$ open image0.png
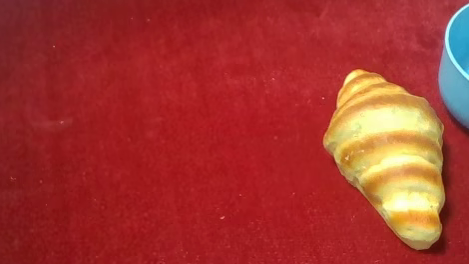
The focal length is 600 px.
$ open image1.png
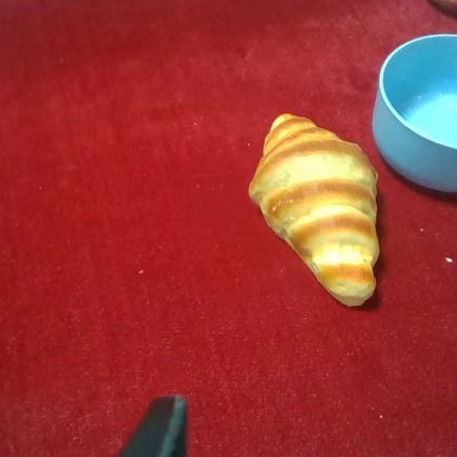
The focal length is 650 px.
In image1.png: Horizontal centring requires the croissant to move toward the left.
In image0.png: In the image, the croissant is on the right.
